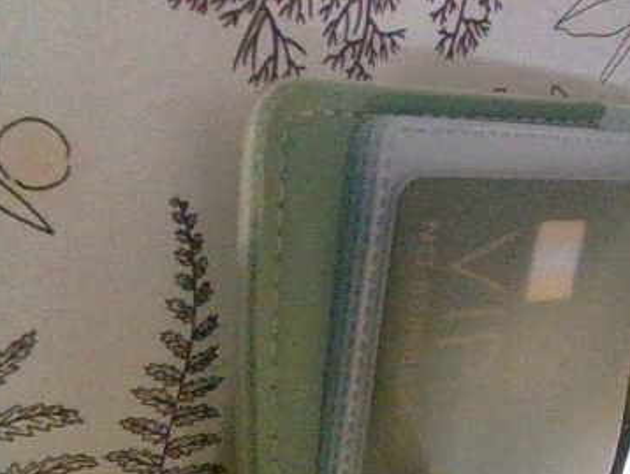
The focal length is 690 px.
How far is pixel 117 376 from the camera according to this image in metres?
0.079

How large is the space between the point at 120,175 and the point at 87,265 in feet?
0.034

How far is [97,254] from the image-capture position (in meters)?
0.075

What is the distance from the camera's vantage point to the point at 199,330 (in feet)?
0.270

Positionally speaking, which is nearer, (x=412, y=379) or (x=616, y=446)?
(x=412, y=379)

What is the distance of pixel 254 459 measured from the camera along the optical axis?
0.279ft

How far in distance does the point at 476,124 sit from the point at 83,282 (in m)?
0.048

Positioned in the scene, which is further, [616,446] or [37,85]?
[616,446]

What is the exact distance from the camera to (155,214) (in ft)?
0.252

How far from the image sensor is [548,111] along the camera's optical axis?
0.096m

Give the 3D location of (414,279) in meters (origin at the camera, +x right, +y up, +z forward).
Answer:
(0.012, -0.005, 0.082)

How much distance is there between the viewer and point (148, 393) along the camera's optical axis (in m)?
0.081

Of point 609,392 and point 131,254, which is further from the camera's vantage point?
point 609,392

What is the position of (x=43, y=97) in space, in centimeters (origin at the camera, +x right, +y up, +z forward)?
(-2.7, 1.4, 6.9)

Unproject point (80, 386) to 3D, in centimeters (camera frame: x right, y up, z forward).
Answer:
(-2.7, -1.7, 7.7)

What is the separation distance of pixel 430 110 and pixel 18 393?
5.9cm

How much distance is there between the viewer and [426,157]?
78mm

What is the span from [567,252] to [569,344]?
0.046ft

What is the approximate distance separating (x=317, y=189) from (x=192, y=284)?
18mm

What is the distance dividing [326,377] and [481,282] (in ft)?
0.075

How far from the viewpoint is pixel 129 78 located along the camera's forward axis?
0.238 ft
